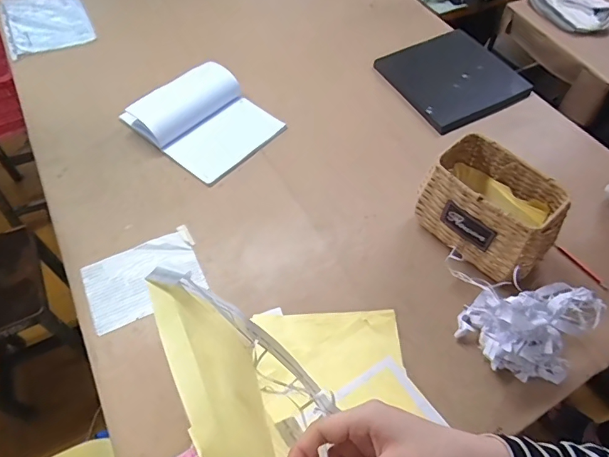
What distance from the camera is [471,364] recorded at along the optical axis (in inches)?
28.73

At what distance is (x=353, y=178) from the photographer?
1009 millimetres

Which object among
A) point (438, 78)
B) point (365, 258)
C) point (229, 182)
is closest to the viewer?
point (365, 258)

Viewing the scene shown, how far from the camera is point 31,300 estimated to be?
1088 millimetres

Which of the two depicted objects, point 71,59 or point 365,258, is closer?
point 365,258

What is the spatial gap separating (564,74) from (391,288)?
1.113 meters

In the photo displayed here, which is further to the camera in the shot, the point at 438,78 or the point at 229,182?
the point at 438,78

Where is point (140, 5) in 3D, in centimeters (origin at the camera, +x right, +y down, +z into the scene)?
(-49.1, -67.4, 137.6)

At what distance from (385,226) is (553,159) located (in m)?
0.563

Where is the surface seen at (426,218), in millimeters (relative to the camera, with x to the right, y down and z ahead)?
(248, -20, 872)

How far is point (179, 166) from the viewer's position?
1018 mm

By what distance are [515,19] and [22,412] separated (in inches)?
80.36

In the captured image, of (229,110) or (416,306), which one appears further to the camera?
(229,110)

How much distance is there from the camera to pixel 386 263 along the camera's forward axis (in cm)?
87.0

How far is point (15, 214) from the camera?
1.712 metres

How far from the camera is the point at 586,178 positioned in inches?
42.86

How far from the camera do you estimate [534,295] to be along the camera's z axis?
0.711 meters

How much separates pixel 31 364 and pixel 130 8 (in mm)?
1107

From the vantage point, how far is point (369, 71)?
1.223 m

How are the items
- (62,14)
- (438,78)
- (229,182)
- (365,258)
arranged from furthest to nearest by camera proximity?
(62,14) → (438,78) → (229,182) → (365,258)

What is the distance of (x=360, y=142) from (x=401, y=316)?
472mm

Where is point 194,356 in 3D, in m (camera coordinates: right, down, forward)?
(-0.070, 0.082, 0.290)

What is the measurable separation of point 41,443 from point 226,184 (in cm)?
114.1
